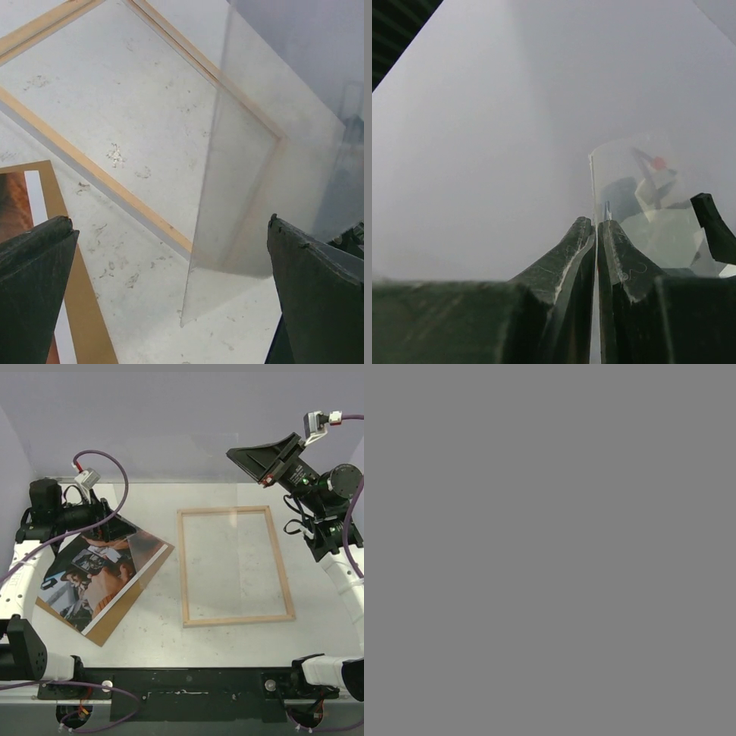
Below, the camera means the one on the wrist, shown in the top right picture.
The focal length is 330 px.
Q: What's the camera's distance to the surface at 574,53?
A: Seen from the camera, the surface at 574,53 lies at a depth of 75.8cm.
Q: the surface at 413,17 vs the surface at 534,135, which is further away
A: In terms of distance to the camera, between the surface at 413,17 and the surface at 534,135 the larger belongs to the surface at 413,17.
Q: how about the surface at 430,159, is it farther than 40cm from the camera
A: Yep
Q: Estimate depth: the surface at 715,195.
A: The distance from the camera to the surface at 715,195 is 82.1cm.
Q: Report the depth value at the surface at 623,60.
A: In camera coordinates, the surface at 623,60 has a depth of 75.9cm.
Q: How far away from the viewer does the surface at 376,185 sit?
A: The estimated depth of the surface at 376,185 from the camera is 82.0cm.
